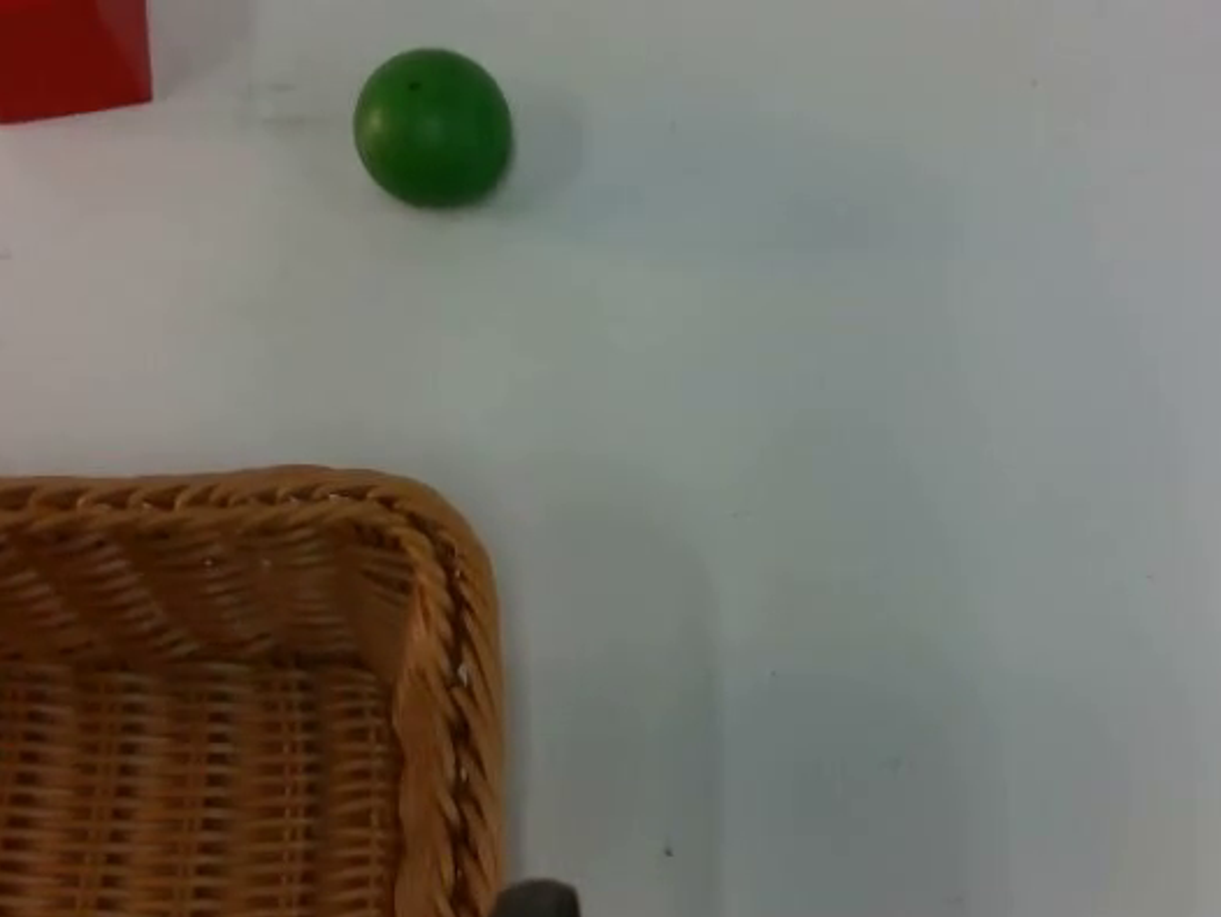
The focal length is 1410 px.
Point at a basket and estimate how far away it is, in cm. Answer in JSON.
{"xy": [205, 697], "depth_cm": 37.1}
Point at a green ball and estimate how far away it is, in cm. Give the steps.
Location: (430, 110)
Opposite edges: (356, 127), (511, 127)
Apparent size = 511 - 356 = 155 px
True size: about 4.4 cm
Distance = focal length * true size / apparent size = 1410 * 4.4 / 155 = 40.0 cm
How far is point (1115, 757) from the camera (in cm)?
36.9
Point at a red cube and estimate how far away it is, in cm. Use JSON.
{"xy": [38, 59], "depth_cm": 41.6}
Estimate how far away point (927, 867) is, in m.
0.360
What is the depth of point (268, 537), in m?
0.328
